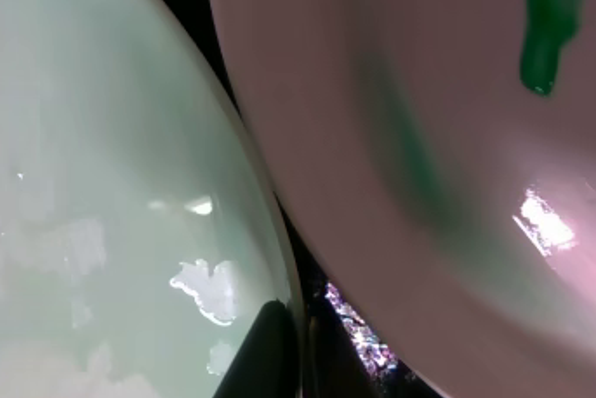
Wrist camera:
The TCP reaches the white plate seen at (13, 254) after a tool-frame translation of 5 centimetres left, 1 centimetre up and 2 centimetres forward.
